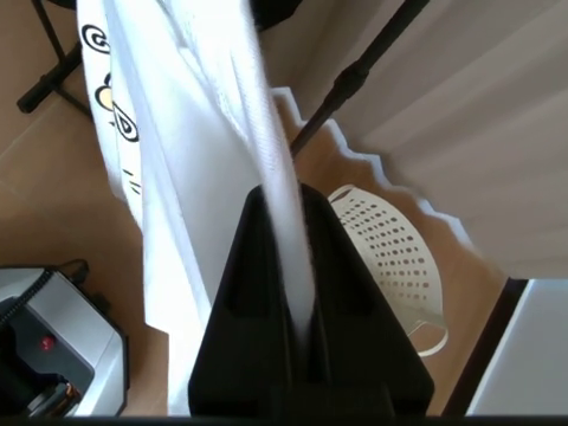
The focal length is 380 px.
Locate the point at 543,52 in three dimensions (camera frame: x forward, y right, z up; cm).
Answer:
(71.6, 47.0, 29.1)

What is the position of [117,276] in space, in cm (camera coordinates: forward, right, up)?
(114.4, -51.5, -19.7)

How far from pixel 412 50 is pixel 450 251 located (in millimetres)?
836

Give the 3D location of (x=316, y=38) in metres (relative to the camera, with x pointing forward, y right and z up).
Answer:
(1.082, 0.091, 0.494)

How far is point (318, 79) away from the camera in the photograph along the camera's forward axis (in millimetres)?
1165

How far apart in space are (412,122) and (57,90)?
1.111m

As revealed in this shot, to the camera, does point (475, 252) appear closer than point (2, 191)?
No

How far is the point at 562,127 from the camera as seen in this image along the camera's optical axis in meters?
0.826

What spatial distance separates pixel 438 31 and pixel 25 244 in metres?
1.240

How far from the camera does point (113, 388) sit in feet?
2.810

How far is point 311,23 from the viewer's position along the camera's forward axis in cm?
105.8

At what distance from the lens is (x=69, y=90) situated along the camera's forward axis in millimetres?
1211

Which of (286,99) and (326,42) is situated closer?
(326,42)

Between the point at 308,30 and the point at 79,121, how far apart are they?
2.554ft

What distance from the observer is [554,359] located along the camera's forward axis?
117.0 cm

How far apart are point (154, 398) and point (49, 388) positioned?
13.32 inches

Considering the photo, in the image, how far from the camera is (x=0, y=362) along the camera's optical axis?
32.08 inches

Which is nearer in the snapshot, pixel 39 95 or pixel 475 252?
pixel 39 95

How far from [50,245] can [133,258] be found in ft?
0.816

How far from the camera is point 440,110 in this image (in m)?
0.983

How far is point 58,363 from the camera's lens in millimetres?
843
